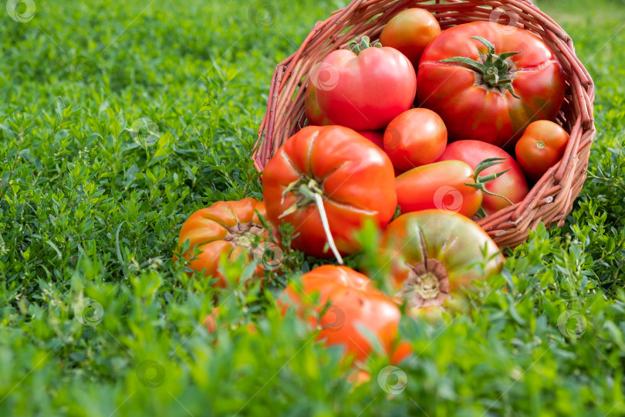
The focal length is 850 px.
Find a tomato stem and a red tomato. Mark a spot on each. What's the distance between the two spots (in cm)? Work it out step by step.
Tomato stem: at (491, 66), depth: about 62.0 cm
Red tomato: at (487, 91), depth: about 62.3 cm
Gap in the image plane: about 1.8 cm
Depth gap = 62.3 - 62.0 = 0.3 cm
Distance = sqrt(gap in the image plane^2 + depth gap^2) = sqrt(1.8^2 + 0.3^2) = 1.8 cm
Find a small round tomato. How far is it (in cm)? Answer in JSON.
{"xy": [329, 188], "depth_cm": 52.8}
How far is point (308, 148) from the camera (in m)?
0.54
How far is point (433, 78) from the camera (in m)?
0.64
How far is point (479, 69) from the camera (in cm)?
62.2
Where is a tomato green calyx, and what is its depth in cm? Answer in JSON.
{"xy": [309, 198], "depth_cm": 52.7}
